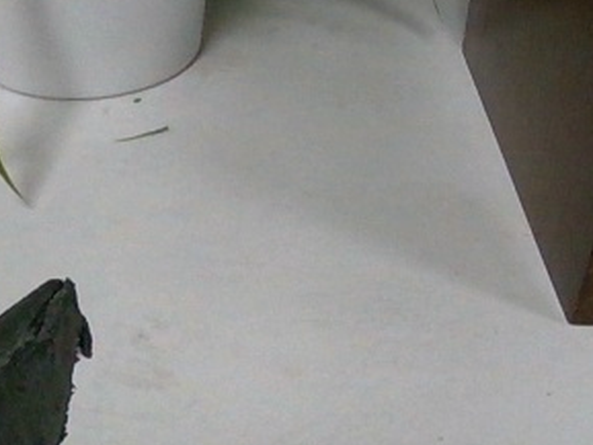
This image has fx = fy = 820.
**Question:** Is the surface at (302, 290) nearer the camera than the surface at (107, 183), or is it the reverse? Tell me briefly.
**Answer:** The surface at (302, 290) is closest.

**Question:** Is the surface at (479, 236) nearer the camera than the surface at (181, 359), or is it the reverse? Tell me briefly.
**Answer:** The surface at (181, 359) is closest.

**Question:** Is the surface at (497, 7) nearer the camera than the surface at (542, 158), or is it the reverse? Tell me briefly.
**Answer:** The surface at (542, 158) is closest.

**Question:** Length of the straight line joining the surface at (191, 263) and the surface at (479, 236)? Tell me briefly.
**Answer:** My estimate is 13.3 cm.

